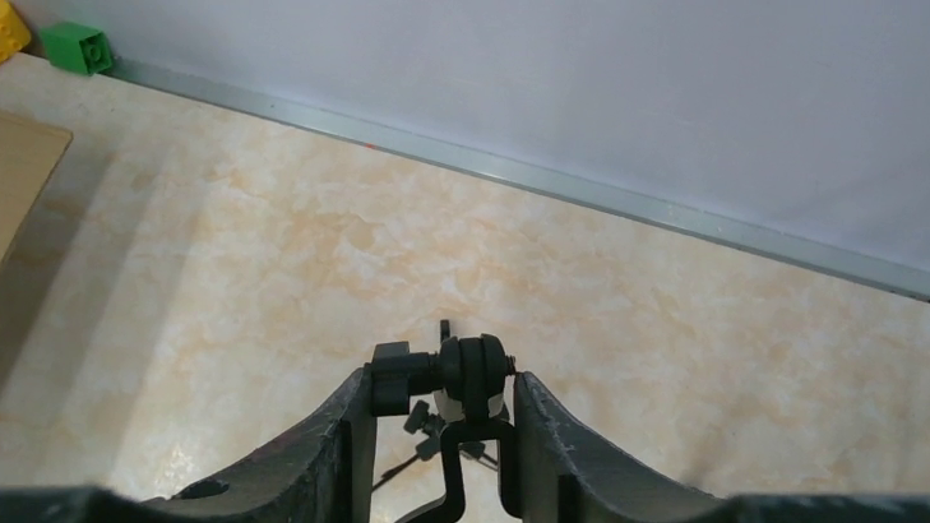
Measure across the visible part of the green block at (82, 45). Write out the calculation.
Real size ≈ 5.2 cm
Edges: (49, 58), (105, 38)
Size in pixels = √((105 − 49)² + (58 − 38)²) = 59 px
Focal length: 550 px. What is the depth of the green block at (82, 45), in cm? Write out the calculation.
Distance = focal length × real size ÷ size in pixels = 550 × 5.2 ÷ 59 = 48.5 cm
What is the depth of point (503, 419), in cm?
14.9
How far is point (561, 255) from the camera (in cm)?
46.8
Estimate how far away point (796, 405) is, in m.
0.435
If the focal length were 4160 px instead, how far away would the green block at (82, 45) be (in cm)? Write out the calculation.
Distance = focal length × real size ÷ size in pixels = 4160 × 5.2 ÷ 59 = 366.6 cm
